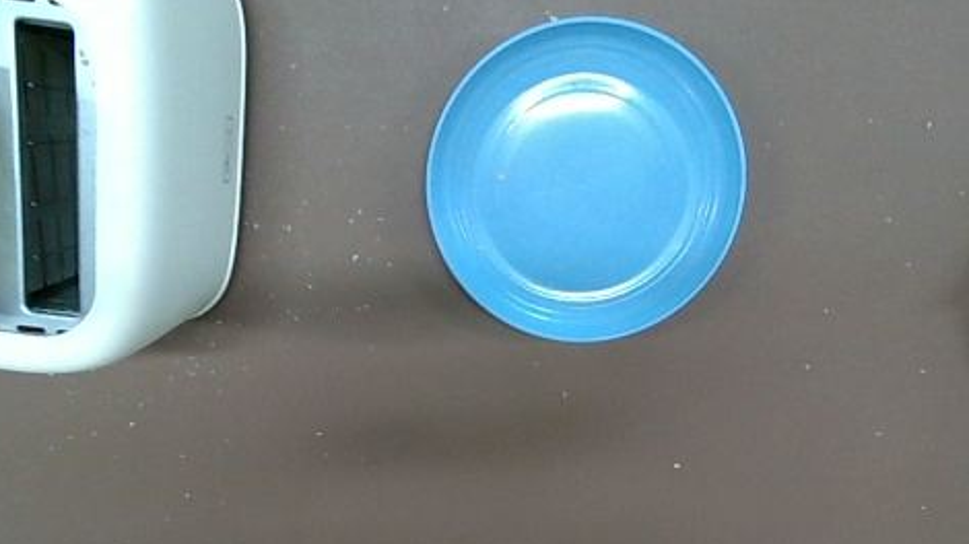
The straight-line distance between the toaster seen at column 97, row 17 and the blue plate seen at column 588, row 165 is 288 mm.
In the depth comparison of the toaster and the blue plate, the closer one is the toaster.
The real-world width of the blue plate is close to 197 mm.
